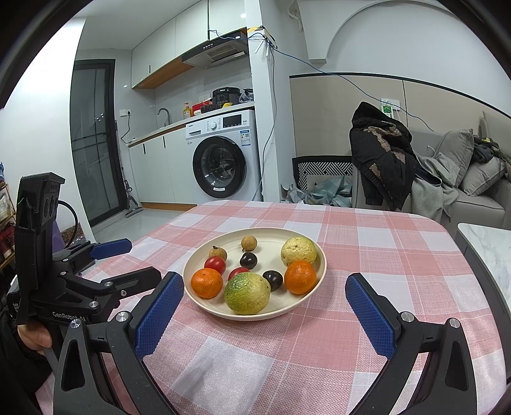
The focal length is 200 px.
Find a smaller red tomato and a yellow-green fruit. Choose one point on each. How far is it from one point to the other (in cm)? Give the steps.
Smaller red tomato: pixel (215, 262), depth ≈ 26.0 cm
Yellow-green fruit: pixel (297, 248), depth ≈ 24.5 cm
Offset across the image ≈ 11.1 cm
Depth offset = 26.0 - 24.5 = 1.5 cm
Straight-line distance = √(offset across the image² + depth offset²) = √(11.1² + 1.5²) = 11.2 cm
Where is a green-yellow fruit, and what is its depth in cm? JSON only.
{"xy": [247, 293], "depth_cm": 18.2}
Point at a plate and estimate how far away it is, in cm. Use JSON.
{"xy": [283, 301], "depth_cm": 21.7}
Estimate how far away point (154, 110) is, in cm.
206.0
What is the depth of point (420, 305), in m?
0.166
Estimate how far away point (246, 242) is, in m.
0.317
